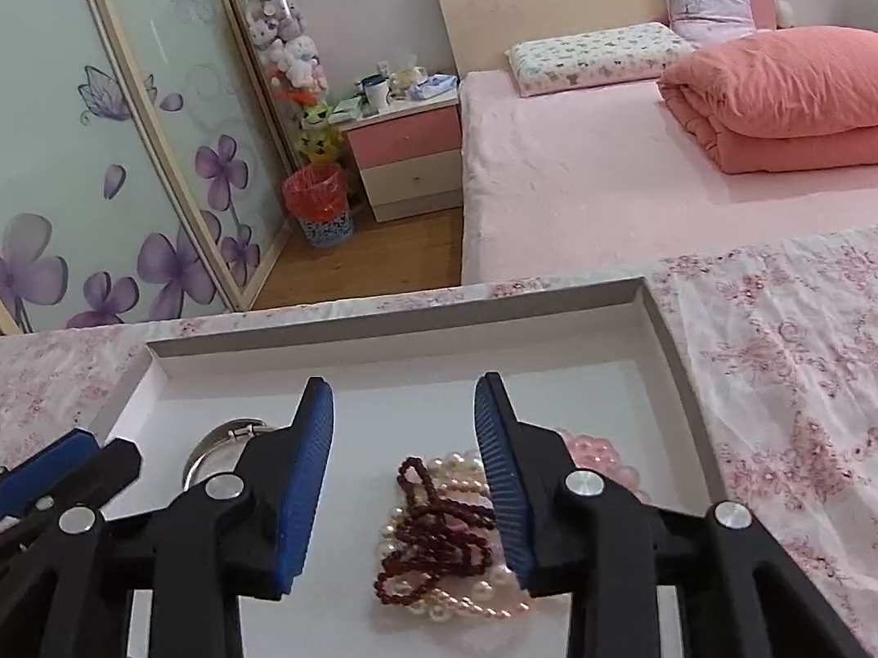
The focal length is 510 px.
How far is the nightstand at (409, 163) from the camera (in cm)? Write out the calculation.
Physical span ≈ 45.9 cm
Opposite edges: (396, 102), (420, 214)
Apparent span = √((420 − 396)² + (214 − 102)²) = 115 px
Distance from the camera = focal length × physical span ÷ apparent span = 510 × 45.9 ÷ 115 = 203.6 cm
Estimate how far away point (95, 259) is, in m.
1.159
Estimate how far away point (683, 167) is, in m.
0.991
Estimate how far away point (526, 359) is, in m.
0.262
